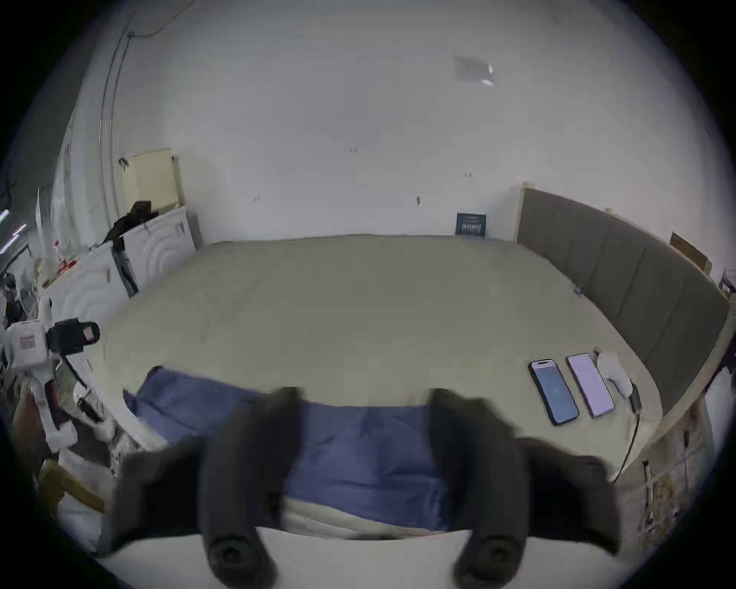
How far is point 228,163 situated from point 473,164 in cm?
147.8

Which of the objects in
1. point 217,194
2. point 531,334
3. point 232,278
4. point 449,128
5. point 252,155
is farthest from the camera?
point 217,194

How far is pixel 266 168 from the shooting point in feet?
3.50

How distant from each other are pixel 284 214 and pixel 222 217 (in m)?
0.52

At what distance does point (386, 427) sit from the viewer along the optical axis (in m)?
0.29

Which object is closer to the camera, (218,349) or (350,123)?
(218,349)

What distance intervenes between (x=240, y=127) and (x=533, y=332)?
169.6 cm

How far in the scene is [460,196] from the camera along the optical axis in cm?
104.5

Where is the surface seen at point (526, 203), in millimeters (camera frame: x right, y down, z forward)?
(831, -484, 885)

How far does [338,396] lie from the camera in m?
0.35

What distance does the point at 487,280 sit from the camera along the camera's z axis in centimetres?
64.4

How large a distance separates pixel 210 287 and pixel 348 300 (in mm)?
571

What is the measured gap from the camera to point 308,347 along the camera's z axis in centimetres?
45.4

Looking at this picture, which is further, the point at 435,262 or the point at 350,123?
the point at 350,123

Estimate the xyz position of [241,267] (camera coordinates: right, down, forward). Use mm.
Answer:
(-556, -120, 852)

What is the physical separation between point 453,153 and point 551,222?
59.8cm

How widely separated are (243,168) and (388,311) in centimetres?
128.2

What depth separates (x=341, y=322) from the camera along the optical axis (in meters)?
0.52

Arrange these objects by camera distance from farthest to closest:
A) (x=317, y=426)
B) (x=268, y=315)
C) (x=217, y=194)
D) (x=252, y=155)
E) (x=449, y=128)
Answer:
(x=217, y=194) → (x=252, y=155) → (x=449, y=128) → (x=268, y=315) → (x=317, y=426)

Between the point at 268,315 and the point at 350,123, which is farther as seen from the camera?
the point at 350,123

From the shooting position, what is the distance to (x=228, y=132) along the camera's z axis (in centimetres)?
93.4

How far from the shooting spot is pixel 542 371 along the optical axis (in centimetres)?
33.2

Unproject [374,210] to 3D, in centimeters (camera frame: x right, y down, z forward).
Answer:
(3.4, -46.6, 114.7)
